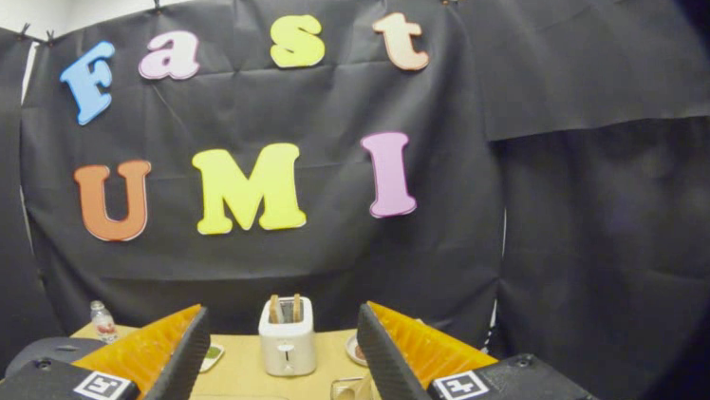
In this photo, of the spot at pixel (212, 130) and the spot at pixel (453, 276), the one closer to the camera is the spot at pixel (212, 130).
Of the spot at pixel (187, 145) and the spot at pixel (268, 310), the one farther from the camera is the spot at pixel (187, 145).
The spot at pixel (258, 385) and the spot at pixel (439, 64) are 140.1cm apart.
